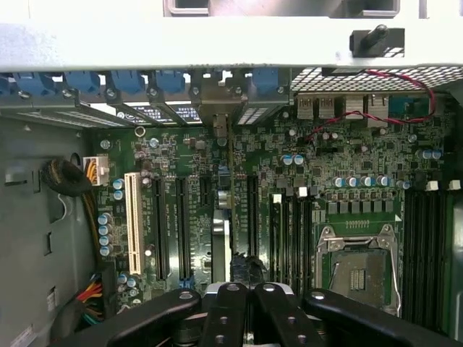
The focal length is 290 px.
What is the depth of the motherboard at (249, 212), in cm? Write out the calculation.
Actual size ≈ 30.5 cm
Endpoints: (99, 215), (444, 210)
Size in pixels = sqrt((444 - 99)^2 + (215 - 210)^2) = 345 px
Distance = focal length * actual size / size in pixels = 290 * 30.5 / 345 = 25.6 cm
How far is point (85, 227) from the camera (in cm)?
23.8
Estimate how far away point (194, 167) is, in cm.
24.7
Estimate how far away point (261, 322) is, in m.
0.10
